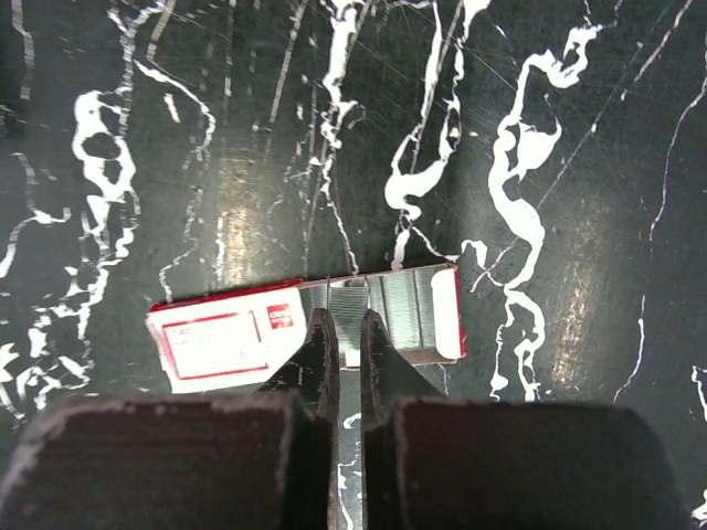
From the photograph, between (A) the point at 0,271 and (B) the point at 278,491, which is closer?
(B) the point at 278,491

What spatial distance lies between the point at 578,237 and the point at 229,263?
0.14 meters

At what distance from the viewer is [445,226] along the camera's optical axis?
17.3 centimetres

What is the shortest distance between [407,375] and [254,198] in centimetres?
11.4

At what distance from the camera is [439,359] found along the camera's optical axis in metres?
0.18

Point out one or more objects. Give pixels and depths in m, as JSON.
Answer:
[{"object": "staple box", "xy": [221, 337], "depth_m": 0.181}]

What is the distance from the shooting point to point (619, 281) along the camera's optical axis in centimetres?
17.2

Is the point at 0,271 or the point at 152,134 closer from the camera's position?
the point at 152,134

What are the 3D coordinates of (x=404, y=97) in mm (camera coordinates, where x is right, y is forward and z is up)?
(18, 163, 65)

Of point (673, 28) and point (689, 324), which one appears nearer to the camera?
point (673, 28)

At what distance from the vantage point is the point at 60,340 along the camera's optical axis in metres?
0.20

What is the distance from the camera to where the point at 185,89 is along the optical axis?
169 mm

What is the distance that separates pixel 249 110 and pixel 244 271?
2.57 inches

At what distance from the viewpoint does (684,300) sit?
17.2 centimetres

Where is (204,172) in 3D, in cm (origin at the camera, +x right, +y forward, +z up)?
(-6.3, 17.7, 4.0)

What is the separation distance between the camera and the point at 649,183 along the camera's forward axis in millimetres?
163

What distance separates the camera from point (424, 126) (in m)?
0.17

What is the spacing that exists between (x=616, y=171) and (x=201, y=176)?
0.16 meters
